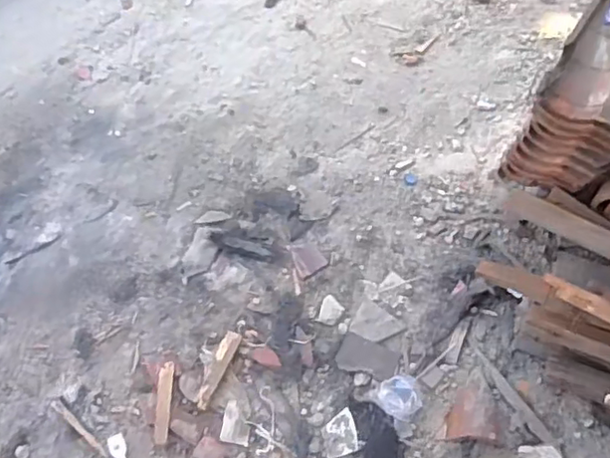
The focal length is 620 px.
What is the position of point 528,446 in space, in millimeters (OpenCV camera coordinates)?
(501, 486, 1346)

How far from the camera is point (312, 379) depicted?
1441 millimetres

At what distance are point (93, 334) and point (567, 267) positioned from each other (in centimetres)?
119.3

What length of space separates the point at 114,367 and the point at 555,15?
1.65 metres

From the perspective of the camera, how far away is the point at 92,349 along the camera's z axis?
1.49 metres

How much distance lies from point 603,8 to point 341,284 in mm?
825

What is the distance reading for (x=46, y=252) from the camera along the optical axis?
1581mm

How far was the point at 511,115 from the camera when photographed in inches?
70.31

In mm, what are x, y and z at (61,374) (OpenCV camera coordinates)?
(-574, 345, 1462)

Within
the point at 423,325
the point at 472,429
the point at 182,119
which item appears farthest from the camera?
the point at 182,119

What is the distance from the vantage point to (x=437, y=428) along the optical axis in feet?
4.53

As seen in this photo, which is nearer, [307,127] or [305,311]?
[305,311]

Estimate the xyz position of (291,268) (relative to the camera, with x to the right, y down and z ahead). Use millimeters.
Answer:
(-35, 101, 1581)

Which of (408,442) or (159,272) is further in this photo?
(159,272)

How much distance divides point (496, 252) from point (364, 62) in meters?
0.73

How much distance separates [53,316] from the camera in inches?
59.58

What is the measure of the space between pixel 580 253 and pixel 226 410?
964 millimetres

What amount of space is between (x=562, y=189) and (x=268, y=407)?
2.866ft

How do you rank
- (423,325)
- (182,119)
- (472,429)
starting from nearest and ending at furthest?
(472,429) → (423,325) → (182,119)

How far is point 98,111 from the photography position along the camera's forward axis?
1.80m

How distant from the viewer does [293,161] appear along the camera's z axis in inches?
68.88

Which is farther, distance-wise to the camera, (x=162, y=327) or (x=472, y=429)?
(x=162, y=327)

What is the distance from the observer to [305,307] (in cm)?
152.9
